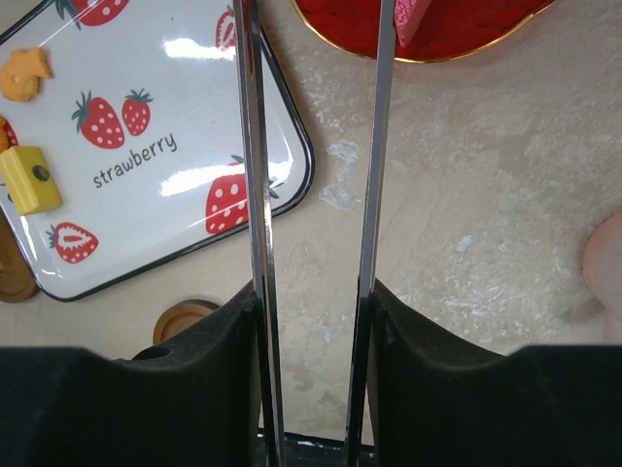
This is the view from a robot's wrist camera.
**Question:** In this photo, which way must the brown round saucer located at x=180, y=316 travel vertically to reach the orange fish-shaped sweet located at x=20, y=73: up or down?
[1] down
[2] up
**Answer:** [2] up

**Question:** What's the sideways direction that gets the gripper in line with the brown round saucer located at x=180, y=316?
[1] right
[2] left
**Answer:** [2] left

**Question:** fingertips short of the orange fish-shaped sweet after moving the gripper 20 in forward?
[1] No
[2] Yes
**Answer:** [1] No

**Question:** Which horizontal side of the robot's hand does the orange fish-shaped sweet occupy in the photo?
[1] right
[2] left
**Answer:** [2] left

